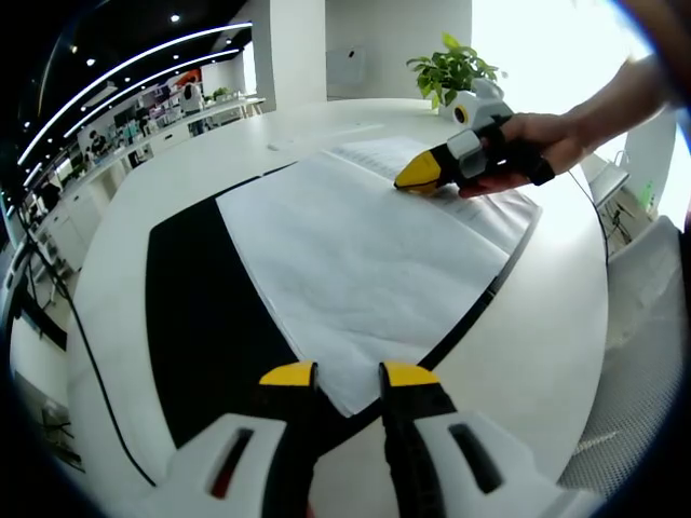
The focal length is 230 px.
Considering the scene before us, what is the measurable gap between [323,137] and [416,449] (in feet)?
1.646

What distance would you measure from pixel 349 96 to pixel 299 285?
3.600 meters

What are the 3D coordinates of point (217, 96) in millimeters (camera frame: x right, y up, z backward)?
(-2630, 3258, -3119)

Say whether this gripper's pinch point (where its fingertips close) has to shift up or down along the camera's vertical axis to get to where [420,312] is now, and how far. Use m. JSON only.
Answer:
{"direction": "up", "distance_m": 0.022}

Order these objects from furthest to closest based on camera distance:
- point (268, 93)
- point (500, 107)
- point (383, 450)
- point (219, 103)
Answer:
point (219, 103), point (268, 93), point (500, 107), point (383, 450)

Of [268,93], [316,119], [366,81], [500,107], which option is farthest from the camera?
[366,81]

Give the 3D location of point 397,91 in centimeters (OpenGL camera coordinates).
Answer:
(61.2, 209.8, -223.5)

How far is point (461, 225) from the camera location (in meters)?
0.204

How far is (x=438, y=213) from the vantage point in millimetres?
217

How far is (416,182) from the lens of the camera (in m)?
0.217

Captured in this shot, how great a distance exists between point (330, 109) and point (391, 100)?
1.683 feet

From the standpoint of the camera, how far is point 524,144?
16.4 centimetres

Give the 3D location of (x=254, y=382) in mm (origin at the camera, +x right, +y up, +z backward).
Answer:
(-57, -75, -115)

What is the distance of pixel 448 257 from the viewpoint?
17.7 centimetres

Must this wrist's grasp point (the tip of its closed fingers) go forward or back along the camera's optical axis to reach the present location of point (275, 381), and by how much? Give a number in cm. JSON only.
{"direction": "back", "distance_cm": 3.0}

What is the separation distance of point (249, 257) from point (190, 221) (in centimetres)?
13.0

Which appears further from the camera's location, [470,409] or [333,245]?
[333,245]

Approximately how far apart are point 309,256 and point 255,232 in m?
0.069

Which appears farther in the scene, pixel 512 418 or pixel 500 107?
pixel 500 107

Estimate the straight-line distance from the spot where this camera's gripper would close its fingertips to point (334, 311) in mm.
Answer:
44

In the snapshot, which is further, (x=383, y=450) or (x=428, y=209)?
(x=428, y=209)

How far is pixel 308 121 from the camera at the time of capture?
0.575m

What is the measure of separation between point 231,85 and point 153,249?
6644mm

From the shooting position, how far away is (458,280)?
0.530 feet

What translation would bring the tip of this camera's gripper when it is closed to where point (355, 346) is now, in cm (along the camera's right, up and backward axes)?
(0.1, 0.5, -1.6)

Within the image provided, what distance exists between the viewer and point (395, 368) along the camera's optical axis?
9.9 cm

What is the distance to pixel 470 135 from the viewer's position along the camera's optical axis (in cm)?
17.3
